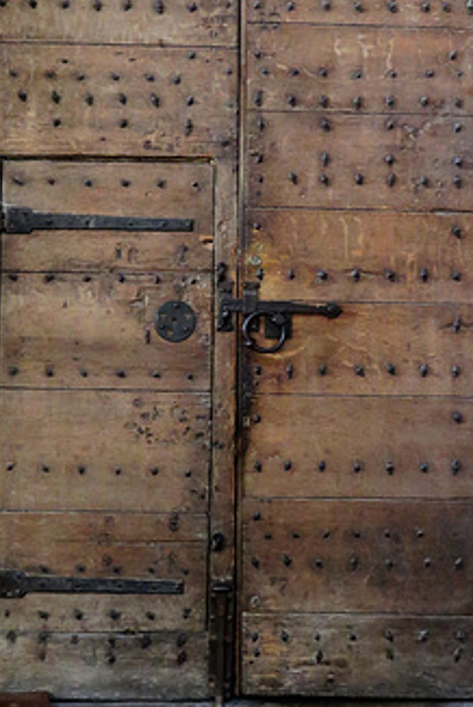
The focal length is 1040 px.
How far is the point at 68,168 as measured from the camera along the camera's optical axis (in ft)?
8.45

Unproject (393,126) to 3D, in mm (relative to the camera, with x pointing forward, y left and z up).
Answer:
(2581, -396, 570)

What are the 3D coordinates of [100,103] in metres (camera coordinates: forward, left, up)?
(2.55, 0.34, 0.63)

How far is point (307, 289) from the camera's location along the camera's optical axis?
8.55 ft

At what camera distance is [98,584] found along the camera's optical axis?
265 centimetres

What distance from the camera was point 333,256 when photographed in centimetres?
260

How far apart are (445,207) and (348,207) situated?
0.25 meters

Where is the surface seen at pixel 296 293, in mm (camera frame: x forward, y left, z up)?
(2606, -149, 151)

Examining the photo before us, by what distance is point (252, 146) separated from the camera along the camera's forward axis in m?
2.57

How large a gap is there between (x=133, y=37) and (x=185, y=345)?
0.78 metres

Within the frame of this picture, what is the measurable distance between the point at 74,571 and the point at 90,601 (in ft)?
0.27

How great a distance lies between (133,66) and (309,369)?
0.88 meters

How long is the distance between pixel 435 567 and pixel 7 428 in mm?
1122

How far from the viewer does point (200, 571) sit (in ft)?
8.75

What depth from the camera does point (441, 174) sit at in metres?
2.60

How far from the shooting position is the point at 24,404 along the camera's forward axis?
8.61ft

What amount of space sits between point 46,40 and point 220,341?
34.4 inches

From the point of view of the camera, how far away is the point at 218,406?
8.62 feet
